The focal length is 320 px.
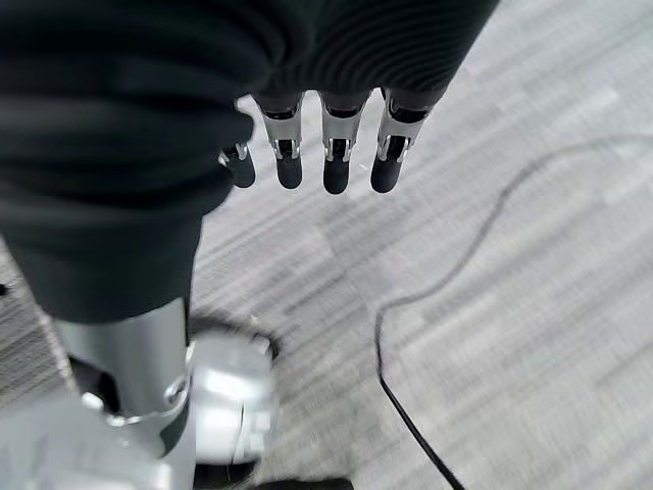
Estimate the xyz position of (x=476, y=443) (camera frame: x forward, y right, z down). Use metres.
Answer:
(0.545, 0.279, 0.308)

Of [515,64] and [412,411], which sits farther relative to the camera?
[515,64]

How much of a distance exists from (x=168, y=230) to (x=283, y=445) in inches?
22.80

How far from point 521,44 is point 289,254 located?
0.643 meters

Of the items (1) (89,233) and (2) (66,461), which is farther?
(2) (66,461)

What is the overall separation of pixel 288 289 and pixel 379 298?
0.165 m

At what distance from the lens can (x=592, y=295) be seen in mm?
564

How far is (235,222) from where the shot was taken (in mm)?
623

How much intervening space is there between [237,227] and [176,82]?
0.581 meters

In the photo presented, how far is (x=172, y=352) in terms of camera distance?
0.074 m

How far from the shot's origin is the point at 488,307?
57.3 centimetres

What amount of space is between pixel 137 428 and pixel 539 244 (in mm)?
680

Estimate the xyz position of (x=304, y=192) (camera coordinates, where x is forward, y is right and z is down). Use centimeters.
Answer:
(62.6, -1.2, -13.2)

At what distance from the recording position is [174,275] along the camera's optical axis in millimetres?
69

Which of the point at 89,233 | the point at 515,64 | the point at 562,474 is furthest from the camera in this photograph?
the point at 515,64

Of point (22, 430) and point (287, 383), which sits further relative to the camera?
point (287, 383)

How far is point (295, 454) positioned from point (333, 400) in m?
0.107

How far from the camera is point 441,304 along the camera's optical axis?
1.883 feet

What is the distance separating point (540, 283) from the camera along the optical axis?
573 mm

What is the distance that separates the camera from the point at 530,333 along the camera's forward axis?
56.8 centimetres

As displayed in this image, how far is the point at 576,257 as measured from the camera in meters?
0.574

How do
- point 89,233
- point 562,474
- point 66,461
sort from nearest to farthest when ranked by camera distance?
1. point 89,233
2. point 66,461
3. point 562,474

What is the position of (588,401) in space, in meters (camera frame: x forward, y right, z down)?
(0.548, 0.473, 0.241)
